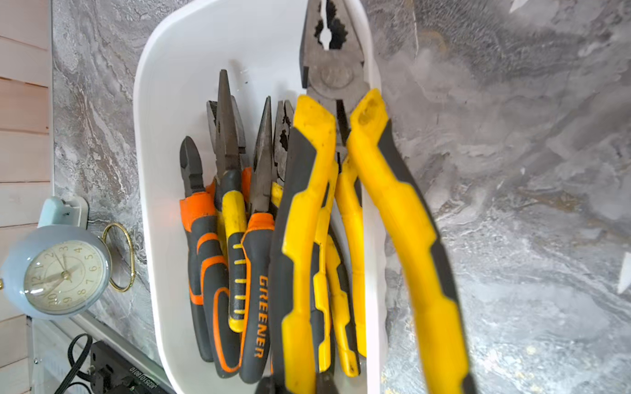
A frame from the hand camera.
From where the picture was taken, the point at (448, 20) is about 17.8 centimeters away.
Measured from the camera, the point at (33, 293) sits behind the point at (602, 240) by 10.8 centimeters.
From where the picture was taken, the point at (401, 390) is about 20.0 centimeters away.
